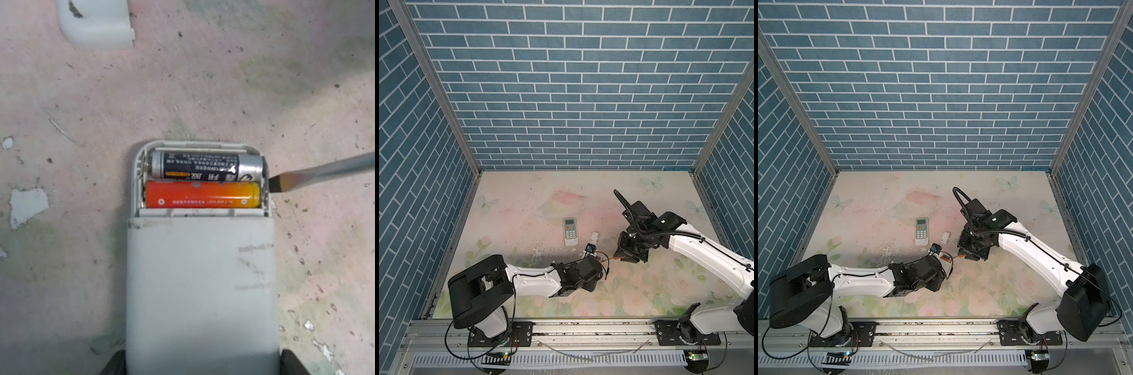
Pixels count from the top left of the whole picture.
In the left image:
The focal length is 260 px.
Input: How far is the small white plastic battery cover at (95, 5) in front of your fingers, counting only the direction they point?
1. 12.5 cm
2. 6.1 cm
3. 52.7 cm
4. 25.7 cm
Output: 2
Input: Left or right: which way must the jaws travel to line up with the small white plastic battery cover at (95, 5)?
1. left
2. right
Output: 1
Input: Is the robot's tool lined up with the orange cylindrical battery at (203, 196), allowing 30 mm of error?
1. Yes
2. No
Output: 2
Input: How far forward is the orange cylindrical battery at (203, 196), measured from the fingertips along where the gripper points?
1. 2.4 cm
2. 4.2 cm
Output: 1
